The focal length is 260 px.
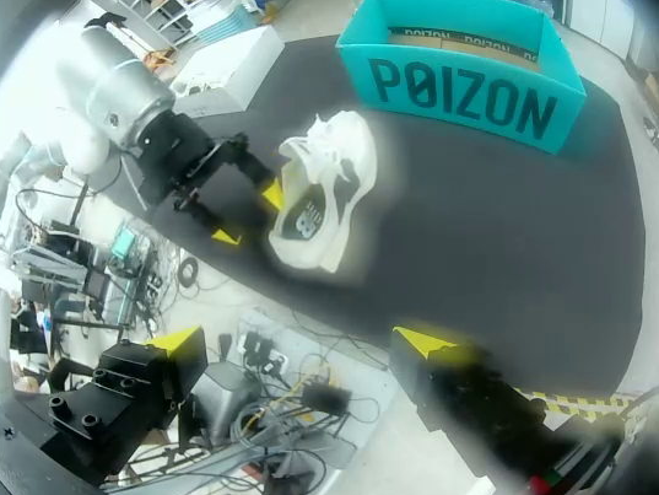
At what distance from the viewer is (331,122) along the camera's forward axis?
1.330 ft

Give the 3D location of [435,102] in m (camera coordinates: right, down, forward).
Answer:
(0.187, -0.241, 0.365)

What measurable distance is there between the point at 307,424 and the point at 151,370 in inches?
44.34

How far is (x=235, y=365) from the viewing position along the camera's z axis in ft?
3.662

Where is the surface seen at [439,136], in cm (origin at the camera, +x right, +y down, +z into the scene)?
(19.9, -19.0, 39.7)

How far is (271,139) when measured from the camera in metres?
0.525

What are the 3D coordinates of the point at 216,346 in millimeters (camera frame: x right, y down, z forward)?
(-636, 583, 1317)

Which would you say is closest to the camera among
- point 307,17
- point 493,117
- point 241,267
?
point 493,117

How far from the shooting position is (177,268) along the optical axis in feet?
5.181

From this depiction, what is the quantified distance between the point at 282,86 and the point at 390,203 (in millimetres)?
434

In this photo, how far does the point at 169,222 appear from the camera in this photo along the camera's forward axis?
1.924ft

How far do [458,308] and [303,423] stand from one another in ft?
3.116

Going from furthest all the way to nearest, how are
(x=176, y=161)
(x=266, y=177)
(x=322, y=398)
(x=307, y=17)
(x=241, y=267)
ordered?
(x=307, y=17)
(x=322, y=398)
(x=241, y=267)
(x=266, y=177)
(x=176, y=161)

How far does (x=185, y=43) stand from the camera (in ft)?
10.288

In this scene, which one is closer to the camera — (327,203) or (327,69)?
(327,203)

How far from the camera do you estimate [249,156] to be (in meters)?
0.281

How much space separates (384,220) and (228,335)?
122.3cm

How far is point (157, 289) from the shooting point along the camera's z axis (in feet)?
5.184

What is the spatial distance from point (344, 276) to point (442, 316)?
0.162m

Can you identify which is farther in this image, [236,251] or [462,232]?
[236,251]

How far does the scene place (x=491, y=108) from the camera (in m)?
0.311

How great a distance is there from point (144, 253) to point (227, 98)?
66.05 inches

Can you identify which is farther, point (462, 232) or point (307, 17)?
point (307, 17)
